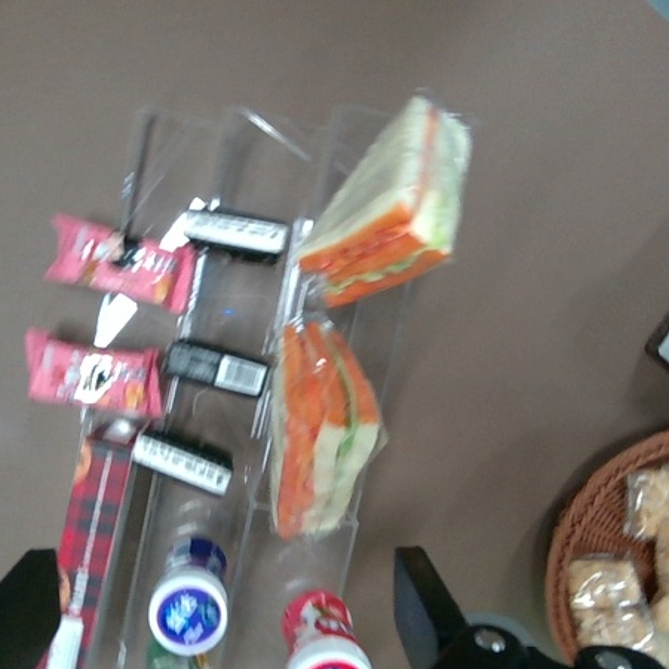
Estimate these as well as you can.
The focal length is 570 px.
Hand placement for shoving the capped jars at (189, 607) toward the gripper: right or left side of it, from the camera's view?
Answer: Left.
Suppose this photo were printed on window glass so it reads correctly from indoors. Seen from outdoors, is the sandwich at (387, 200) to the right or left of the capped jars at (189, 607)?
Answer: Left.
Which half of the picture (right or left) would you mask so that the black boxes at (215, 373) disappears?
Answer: Left.
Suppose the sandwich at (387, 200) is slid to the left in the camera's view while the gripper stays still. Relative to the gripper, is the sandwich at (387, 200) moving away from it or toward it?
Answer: Toward it.
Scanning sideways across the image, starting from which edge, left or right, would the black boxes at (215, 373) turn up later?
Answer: Right.
